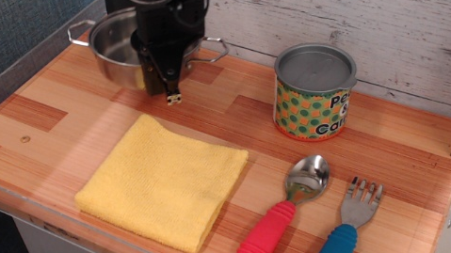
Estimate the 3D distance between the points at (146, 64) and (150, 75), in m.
0.013
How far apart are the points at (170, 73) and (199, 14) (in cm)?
4.8
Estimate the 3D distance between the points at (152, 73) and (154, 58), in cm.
2.7
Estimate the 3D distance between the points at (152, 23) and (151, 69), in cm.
4.2
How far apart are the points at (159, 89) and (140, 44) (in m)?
0.042
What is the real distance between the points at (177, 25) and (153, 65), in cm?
3.7
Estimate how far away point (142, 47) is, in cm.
45.2
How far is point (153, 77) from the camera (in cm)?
44.6
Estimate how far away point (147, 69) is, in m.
0.436
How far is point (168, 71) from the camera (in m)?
0.410
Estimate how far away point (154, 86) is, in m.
0.471
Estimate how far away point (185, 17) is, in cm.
41.2
